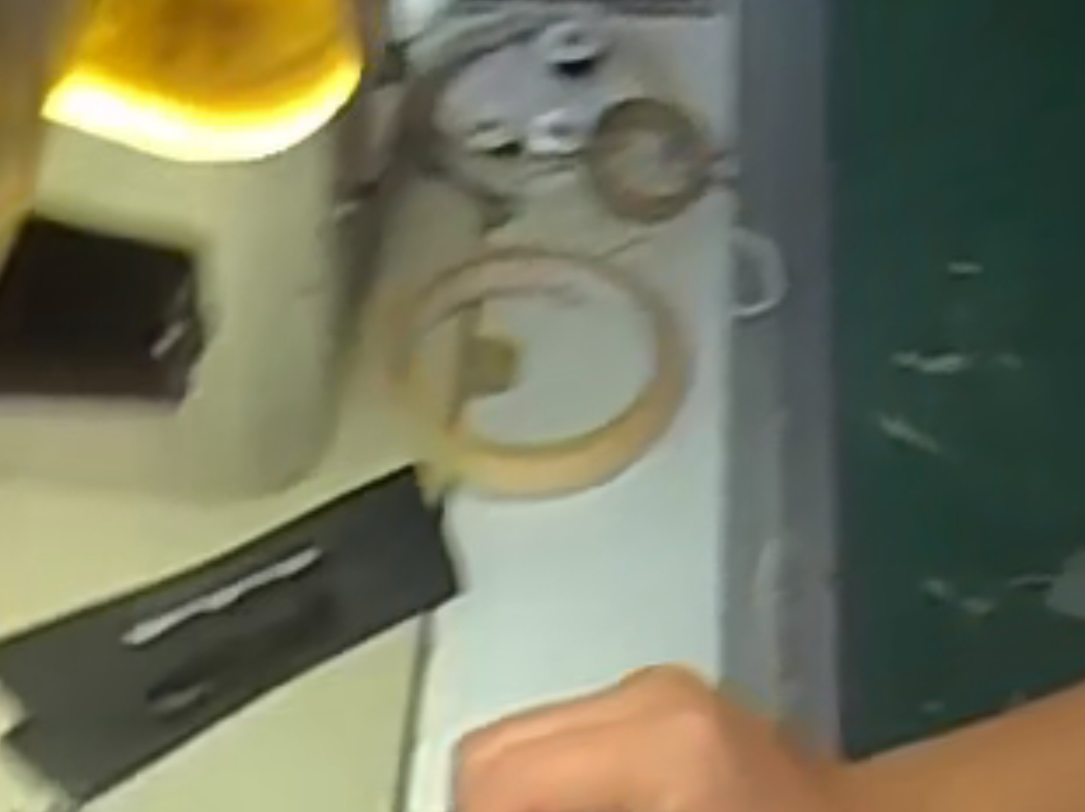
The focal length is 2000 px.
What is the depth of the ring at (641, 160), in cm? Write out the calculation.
Edges: (582, 160), (716, 160)
Actual size ≈ 4.4 cm
Size in the image = 716 − 582 = 134 px
Depth = focal length × actual size ÷ size in the image = 2000 × 4.4 ÷ 134 = 65.7 cm
